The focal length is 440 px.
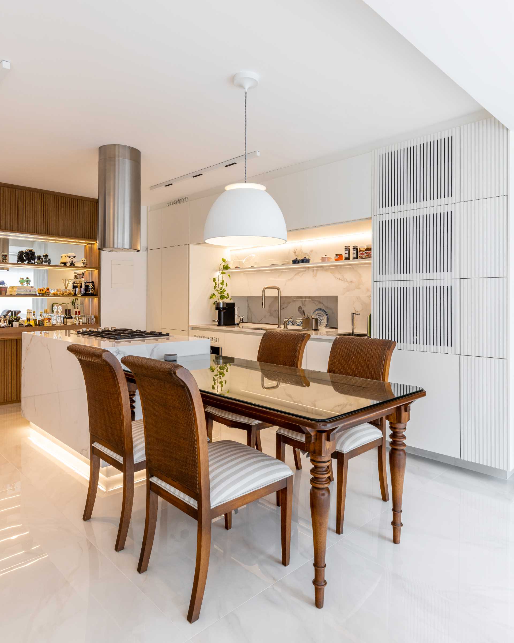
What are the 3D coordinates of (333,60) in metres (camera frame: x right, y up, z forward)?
(0.41, 1.41, 2.35)

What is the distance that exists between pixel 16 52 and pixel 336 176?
8.00ft

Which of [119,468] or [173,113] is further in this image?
[173,113]

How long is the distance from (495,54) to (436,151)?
1326 mm

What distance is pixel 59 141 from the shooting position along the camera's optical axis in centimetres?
352

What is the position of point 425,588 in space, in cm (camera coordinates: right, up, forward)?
(69, -110, 179)

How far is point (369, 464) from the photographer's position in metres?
3.14

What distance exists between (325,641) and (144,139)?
3.43 m

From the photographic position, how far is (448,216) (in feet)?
10.2

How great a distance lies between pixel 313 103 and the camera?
9.33 feet

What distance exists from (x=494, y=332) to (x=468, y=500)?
1090 millimetres

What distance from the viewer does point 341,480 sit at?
2221 millimetres

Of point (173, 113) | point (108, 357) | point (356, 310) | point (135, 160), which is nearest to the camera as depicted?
point (108, 357)

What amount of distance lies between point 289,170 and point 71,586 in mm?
3604

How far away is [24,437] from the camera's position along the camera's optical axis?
3.73 metres

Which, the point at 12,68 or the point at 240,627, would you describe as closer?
the point at 240,627

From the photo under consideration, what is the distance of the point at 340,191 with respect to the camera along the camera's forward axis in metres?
3.73

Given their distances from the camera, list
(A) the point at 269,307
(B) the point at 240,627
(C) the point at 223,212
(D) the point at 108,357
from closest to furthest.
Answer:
1. (B) the point at 240,627
2. (D) the point at 108,357
3. (C) the point at 223,212
4. (A) the point at 269,307

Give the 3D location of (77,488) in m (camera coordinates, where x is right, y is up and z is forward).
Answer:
(-1.12, -1.04, 2.71)

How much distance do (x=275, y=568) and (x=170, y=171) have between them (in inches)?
144

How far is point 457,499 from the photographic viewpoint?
263 cm

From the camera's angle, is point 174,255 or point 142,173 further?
point 174,255

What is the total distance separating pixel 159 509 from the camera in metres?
2.48
